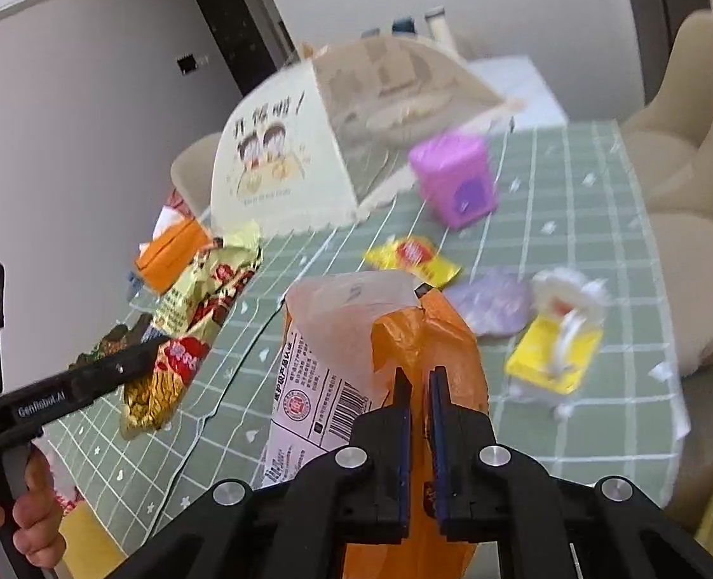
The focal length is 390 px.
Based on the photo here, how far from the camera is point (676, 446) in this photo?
0.177 m

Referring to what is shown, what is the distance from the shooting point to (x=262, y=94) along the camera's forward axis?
66.9 cm

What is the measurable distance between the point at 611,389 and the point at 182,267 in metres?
0.717

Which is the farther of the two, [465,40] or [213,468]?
[465,40]

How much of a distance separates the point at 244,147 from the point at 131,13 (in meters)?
2.747

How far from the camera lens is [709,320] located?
50.6 cm

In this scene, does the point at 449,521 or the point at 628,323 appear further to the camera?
the point at 628,323

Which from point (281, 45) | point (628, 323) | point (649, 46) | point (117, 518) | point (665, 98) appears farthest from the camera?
point (281, 45)

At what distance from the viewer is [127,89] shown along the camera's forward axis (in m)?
2.136

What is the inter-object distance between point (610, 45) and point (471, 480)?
7.231 feet

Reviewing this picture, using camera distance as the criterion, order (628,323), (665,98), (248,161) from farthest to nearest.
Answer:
(665,98)
(248,161)
(628,323)

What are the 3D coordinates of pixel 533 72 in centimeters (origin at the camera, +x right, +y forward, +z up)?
(43.5, 82.1, 56.2)

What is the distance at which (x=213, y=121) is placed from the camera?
293.7 centimetres

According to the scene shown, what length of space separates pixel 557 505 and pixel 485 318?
11.34 inches

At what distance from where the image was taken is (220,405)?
408mm

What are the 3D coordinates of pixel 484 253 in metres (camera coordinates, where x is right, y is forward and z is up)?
(0.136, 0.402, 0.038)

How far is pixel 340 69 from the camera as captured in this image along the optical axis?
728mm

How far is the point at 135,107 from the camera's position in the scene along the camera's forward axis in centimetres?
221.1

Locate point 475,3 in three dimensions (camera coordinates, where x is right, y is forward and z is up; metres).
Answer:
(0.528, 1.492, 1.414)

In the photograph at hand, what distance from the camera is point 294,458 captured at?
5.99 inches

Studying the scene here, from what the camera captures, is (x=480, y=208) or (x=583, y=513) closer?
(x=583, y=513)

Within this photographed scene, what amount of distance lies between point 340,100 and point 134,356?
29.11 inches

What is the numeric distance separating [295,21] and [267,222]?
176.3 centimetres
